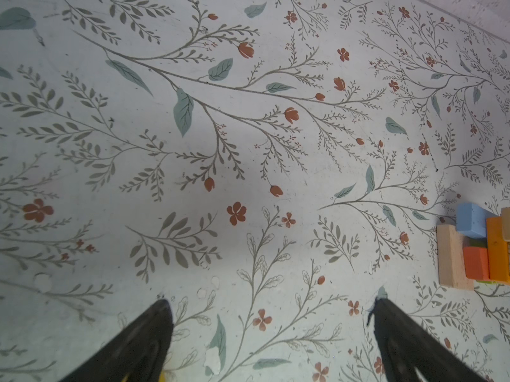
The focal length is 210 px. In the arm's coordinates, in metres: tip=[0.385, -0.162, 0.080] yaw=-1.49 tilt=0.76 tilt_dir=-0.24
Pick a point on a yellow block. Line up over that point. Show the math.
Yellow block: at (498, 245)
Where the gripper would land: (244, 284)
Gap right in the image ≈ 0.238 m
Gap up in the image ≈ 0.026 m
Image right, in the arm's axes = (cos(yaw), sin(yaw)) = (cos(-1.49), sin(-1.49)) = (0.081, -0.997)
Image up, in the arm's axes = (-sin(yaw), cos(yaw)) = (0.997, 0.081)
Move = gap right × image right + gap up × image up = 0.238 × (0.081, -0.997) + 0.026 × (0.997, 0.081) = (0.045, -0.235) m
Target = tip + move = (0.385, -0.162) + (0.045, -0.235) = (0.430, -0.397) m
Distance to move = √(0.045² + (-0.235)²) = 0.239 m
Lined up before moving (within 0.02 m)? 0.239 ≥ 0.02, so no
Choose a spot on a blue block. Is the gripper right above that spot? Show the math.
Blue block: at (472, 215)
Where the gripper would land: (244, 284)
Gap right in the image ≈ 0.227 m
Gap up in the image ≈ 0.054 m
Image right, in the arm's axes = (cos(yaw), sin(yaw)) = (cos(-1.49), sin(-1.49)) = (0.081, -0.997)
Image up, in the arm's axes = (-sin(yaw), cos(yaw)) = (0.997, 0.081)
Move = gap right × image right + gap up × image up = 0.227 × (0.081, -0.997) + 0.054 × (0.997, 0.081) = (0.072, -0.222) m
Target = tip + move = (0.385, -0.162) + (0.072, -0.222) = (0.457, -0.384) m
Distance to move = √(0.072² + (-0.222)²) = 0.233 m
Lined up (within 0.02 m)? 0.233 ≥ 0.02, so no
